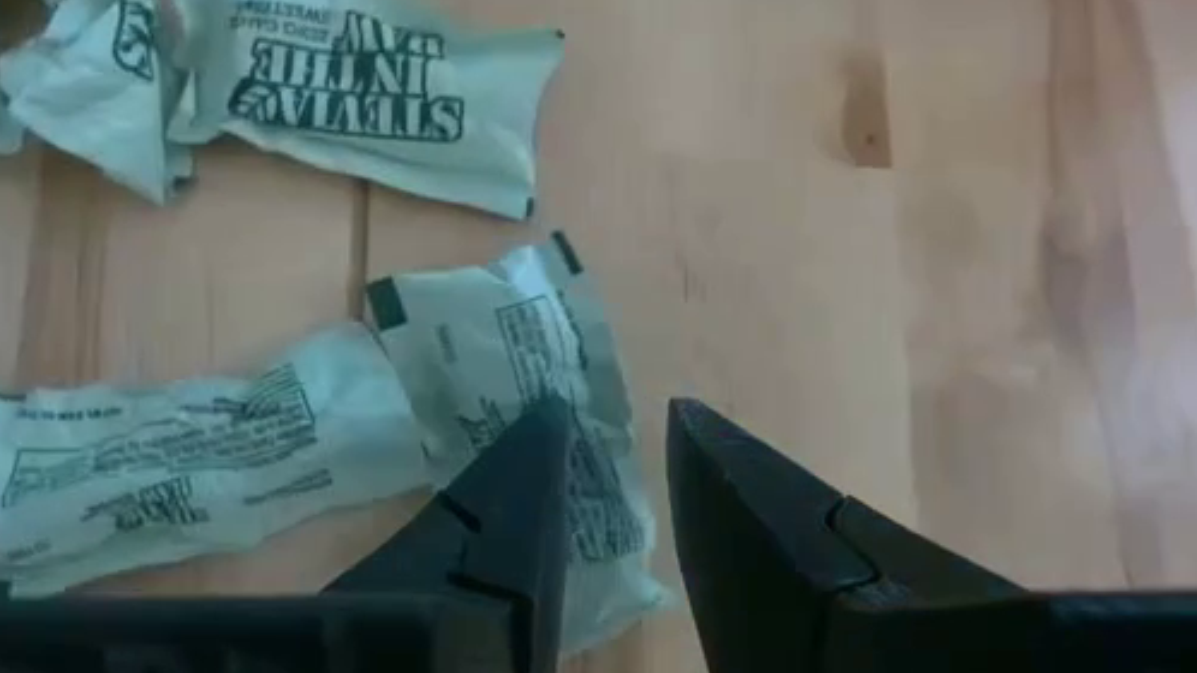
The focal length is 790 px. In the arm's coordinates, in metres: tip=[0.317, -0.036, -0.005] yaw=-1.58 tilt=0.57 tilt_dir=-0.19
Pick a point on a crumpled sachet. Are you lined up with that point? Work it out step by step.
Crumpled sachet: pixel (527, 400)
Going straight down, the gripper lands at: (629, 443)
Offset right in the image: about -0.015 m
Offset up in the image: about 0.005 m
Image right, in the arm's axes = (cos(yaw), sin(yaw)) = (cos(-1.58), sin(-1.58)) = (-0.009, -1.000)
Image up, in the arm's axes = (-sin(yaw), cos(yaw)) = (1.000, -0.009)
Move = offset right * image right + offset up * image up = -0.015 * (-0.009, -1.000) + 0.005 * (1.000, -0.009) = (0.005, 0.015) m
Target = tip + move = (0.317, -0.036) + (0.005, 0.015) = (0.322, -0.021) m
Length of the move = sqrt(0.005^2 + 0.015^2) = 0.016 m
Lined up (within 0.02 m)? 0.016 < 0.02, so yes
